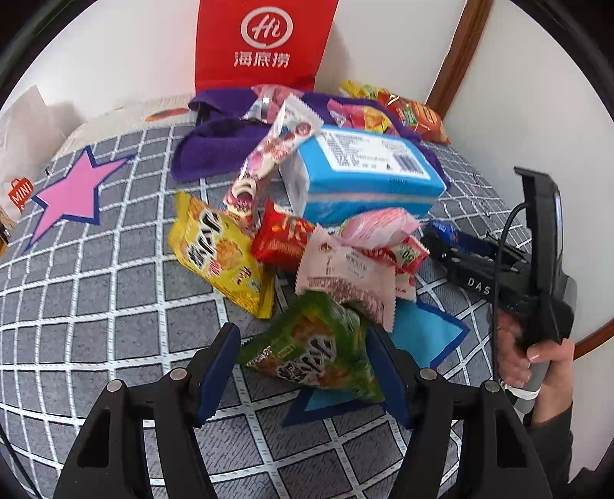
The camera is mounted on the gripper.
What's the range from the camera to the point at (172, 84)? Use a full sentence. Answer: The point at (172, 84) has a depth from the camera of 12.9 inches.
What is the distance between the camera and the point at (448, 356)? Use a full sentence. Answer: The z-distance from the camera to the point at (448, 356) is 6.2 inches.
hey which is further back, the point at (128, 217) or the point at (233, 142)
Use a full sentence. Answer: Depth comparison of the point at (128, 217) and the point at (233, 142): the farther is the point at (233, 142).
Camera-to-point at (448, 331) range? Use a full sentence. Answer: Relative to the camera, the point at (448, 331) sits at a depth of 6.6 inches.
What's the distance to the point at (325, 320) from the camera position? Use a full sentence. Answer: From the lens, the point at (325, 320) is about 4.0 inches away.
